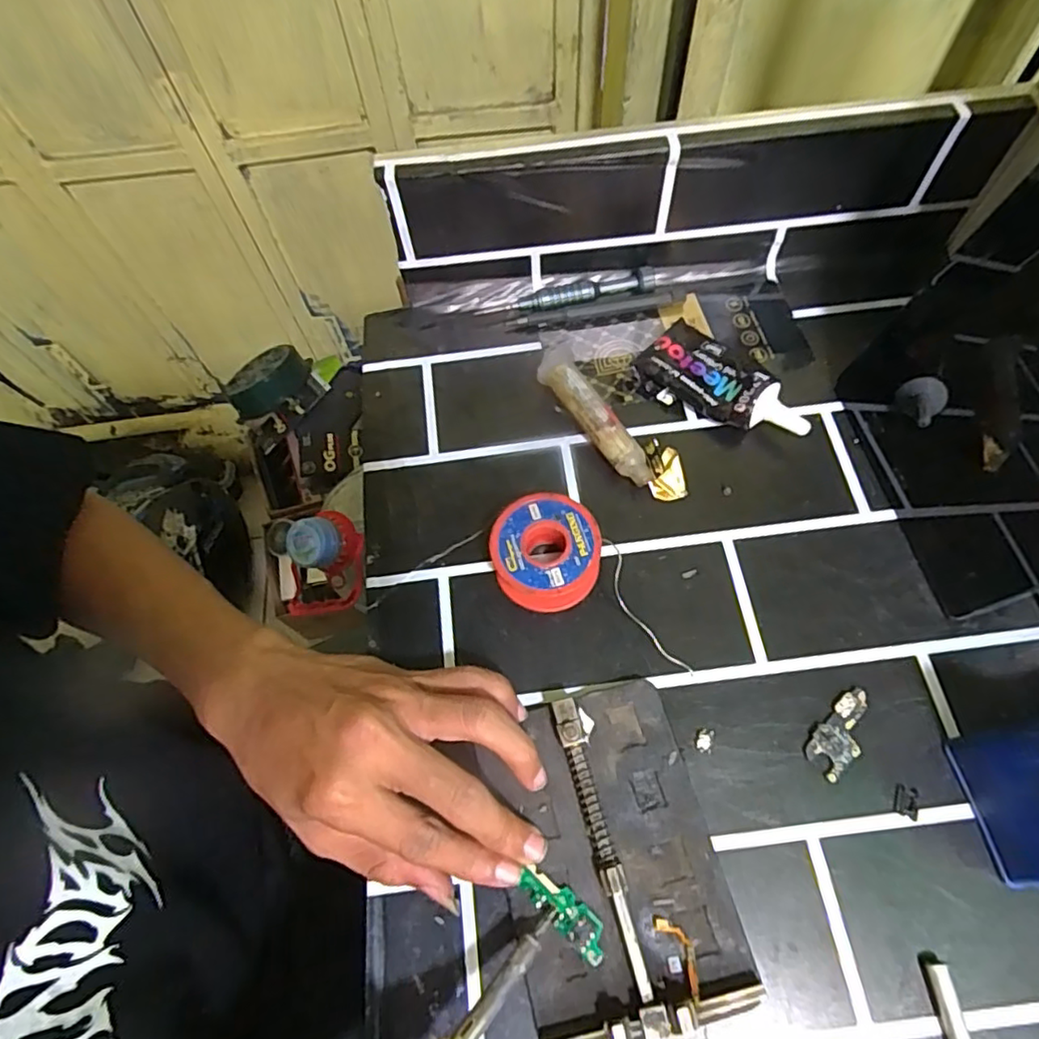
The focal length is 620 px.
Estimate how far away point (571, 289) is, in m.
0.38
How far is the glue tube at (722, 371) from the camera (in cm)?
35.4
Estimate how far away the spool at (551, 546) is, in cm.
31.6
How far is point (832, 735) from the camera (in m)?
0.28
